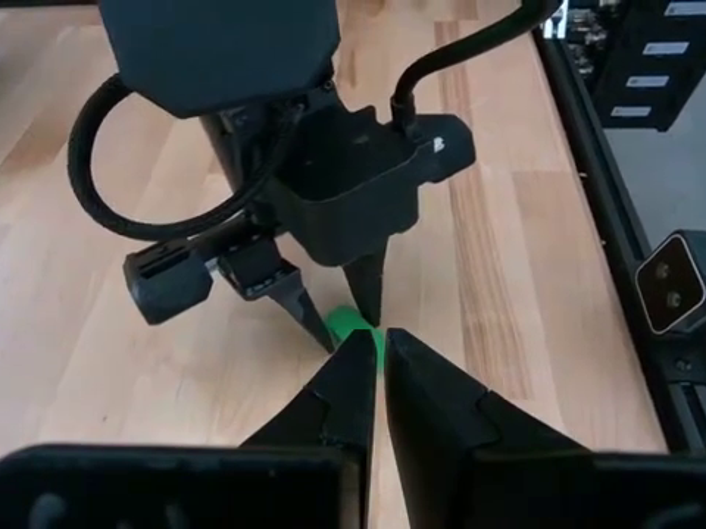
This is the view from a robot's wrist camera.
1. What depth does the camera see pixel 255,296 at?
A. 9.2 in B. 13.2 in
A.
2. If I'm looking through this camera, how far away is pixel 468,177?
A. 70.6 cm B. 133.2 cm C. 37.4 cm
C.
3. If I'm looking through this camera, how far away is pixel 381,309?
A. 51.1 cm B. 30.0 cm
B.
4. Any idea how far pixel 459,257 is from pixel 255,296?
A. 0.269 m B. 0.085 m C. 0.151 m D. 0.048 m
C.
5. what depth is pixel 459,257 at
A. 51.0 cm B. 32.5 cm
B.
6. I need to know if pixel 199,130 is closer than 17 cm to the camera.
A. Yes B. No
B.
